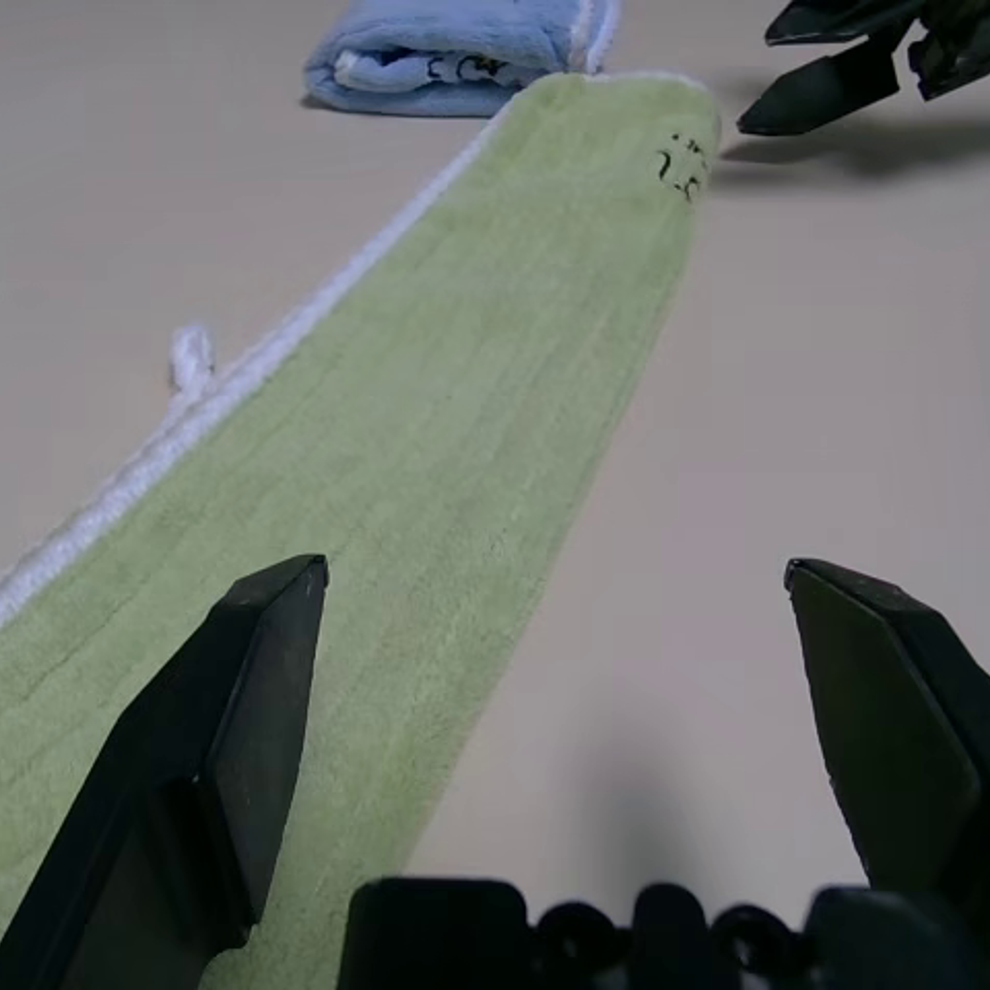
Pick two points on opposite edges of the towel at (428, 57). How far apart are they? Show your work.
Real span ≈ 15.8 cm
Opposite edges: (310, 57), (601, 57)
Apparent span = 601 − 310 = 291 px
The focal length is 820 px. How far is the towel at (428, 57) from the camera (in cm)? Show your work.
Distance from the camera = focal length × real span / apparent span = 820 × 15.8 / 291 = 44.5 cm
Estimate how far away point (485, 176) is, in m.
0.372
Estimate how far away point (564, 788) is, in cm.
18.1
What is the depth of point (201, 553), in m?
0.212
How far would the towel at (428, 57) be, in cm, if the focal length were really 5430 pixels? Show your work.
Distance from the camera = focal length × real span / apparent span = 5430 × 15.8 / 291 = 294.8 cm
